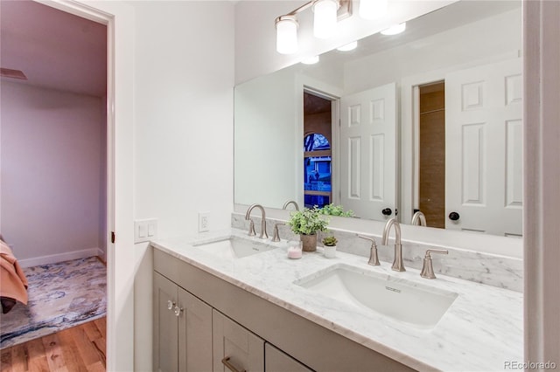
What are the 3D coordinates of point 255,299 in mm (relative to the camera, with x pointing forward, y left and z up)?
(893, 79, -361)

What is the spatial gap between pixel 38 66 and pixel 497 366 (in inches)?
162

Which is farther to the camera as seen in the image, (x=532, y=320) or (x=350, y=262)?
(x=350, y=262)

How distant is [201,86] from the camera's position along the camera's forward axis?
172cm

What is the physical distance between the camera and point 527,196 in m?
0.33

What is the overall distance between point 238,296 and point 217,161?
1.04 metres

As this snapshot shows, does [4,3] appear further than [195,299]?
Yes

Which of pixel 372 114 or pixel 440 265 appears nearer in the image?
pixel 440 265

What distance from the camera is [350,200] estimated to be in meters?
1.32

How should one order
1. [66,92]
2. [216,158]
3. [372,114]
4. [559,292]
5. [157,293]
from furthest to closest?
[66,92]
[216,158]
[157,293]
[372,114]
[559,292]

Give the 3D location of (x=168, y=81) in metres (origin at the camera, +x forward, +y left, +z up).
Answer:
(1.56, 0.62, 0.58)

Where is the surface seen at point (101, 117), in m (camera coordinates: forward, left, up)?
(4.11, 2.61, 1.01)

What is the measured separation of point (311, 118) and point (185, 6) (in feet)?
3.33

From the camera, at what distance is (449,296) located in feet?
2.84

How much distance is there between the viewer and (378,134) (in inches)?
47.8

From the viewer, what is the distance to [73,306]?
2.48 meters

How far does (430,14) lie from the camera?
1050 millimetres

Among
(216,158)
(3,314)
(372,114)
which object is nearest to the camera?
(372,114)

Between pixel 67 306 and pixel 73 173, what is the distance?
2.14 metres

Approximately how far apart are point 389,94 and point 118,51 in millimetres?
1297

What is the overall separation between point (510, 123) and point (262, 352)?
1.06 metres

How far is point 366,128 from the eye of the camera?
4.13 feet

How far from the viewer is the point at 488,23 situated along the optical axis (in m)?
0.94
